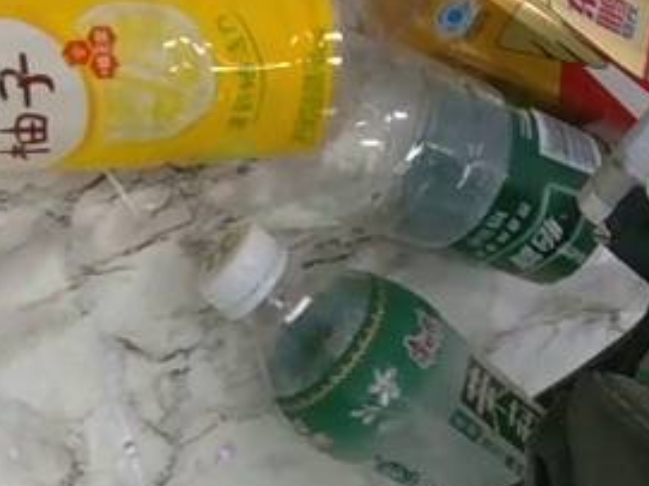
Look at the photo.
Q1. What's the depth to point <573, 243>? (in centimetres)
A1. Point <573, 243> sits about 38.7 cm away.

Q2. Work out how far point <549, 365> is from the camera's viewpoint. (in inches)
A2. 17.9 in, roughly.

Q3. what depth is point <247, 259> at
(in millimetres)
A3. Approximately 361 mm.

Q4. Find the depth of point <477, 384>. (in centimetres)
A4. Roughly 35.9 cm from the viewpoint.

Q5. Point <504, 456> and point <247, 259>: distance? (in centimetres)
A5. The distance is about 11.3 cm.

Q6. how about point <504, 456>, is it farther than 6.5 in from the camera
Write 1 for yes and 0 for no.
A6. 1

